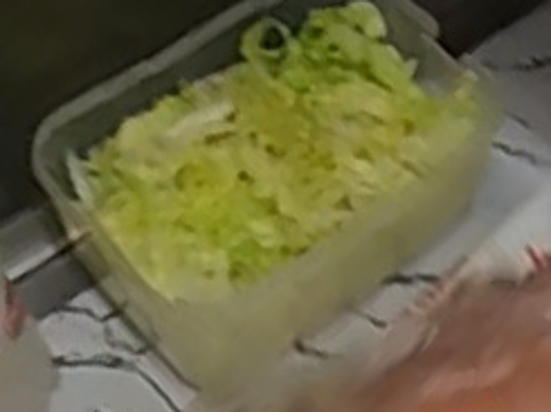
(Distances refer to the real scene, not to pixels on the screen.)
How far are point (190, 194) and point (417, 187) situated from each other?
100 millimetres

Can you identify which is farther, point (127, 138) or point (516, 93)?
point (516, 93)

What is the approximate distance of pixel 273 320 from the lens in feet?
1.879

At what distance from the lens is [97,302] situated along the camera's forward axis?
66.7 centimetres

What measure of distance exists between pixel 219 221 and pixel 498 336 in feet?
0.588

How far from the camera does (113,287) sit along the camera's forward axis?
2.171ft

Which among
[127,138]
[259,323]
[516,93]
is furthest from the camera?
[516,93]

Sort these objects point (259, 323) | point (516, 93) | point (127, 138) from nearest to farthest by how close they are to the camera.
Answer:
point (259, 323) → point (127, 138) → point (516, 93)

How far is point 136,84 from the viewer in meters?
0.635

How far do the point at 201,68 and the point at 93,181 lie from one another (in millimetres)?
74

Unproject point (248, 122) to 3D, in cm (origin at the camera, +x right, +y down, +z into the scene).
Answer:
(-1.2, -3.8, 61.0)

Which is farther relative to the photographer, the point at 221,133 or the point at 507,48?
the point at 507,48

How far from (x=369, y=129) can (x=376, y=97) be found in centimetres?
2.9

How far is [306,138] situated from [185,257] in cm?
7.9

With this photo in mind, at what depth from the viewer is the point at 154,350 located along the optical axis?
25.36 inches

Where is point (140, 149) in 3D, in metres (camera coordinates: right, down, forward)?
(-0.062, -0.026, 0.628)

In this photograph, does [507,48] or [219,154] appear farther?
[507,48]

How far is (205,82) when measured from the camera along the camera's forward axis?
2.126 ft

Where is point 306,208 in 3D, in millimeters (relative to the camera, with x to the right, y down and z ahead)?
(14, 1, 597)

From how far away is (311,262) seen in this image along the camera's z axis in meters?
0.571

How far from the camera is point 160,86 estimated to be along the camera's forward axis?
0.640 meters

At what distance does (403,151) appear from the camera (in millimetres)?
624

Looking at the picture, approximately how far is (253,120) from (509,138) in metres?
0.160
